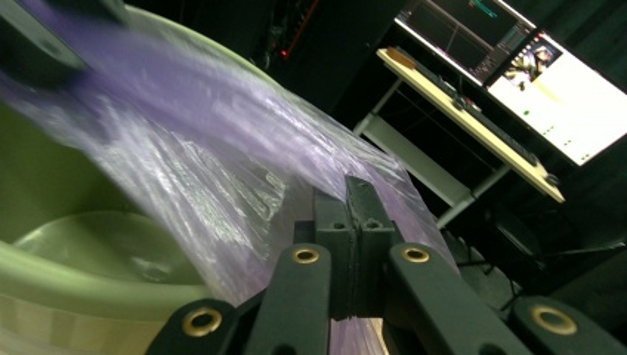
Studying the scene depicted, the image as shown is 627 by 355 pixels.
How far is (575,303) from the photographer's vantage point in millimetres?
1062

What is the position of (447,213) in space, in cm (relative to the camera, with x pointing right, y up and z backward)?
(81.4, -21.8, -194.1)

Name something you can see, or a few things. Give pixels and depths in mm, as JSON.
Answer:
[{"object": "lit monitor", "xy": [562, 96], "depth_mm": 1565}]

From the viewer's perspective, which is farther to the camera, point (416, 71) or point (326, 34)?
point (326, 34)

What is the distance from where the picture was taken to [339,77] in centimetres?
173.1

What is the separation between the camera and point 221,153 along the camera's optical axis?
128 mm

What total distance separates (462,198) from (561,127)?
60.2 cm

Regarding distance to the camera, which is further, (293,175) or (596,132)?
(596,132)

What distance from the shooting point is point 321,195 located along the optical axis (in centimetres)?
9.8

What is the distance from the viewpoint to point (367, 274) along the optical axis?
0.078 metres

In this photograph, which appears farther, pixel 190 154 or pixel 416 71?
pixel 416 71

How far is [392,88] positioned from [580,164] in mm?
1018

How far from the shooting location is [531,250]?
5.267 feet

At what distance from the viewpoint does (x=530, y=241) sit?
1677 mm

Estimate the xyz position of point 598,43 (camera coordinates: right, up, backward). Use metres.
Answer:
(1.323, 0.622, -1.483)

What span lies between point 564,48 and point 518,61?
187 mm

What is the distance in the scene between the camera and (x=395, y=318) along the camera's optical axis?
0.066 metres

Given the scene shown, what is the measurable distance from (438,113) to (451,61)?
1.079ft
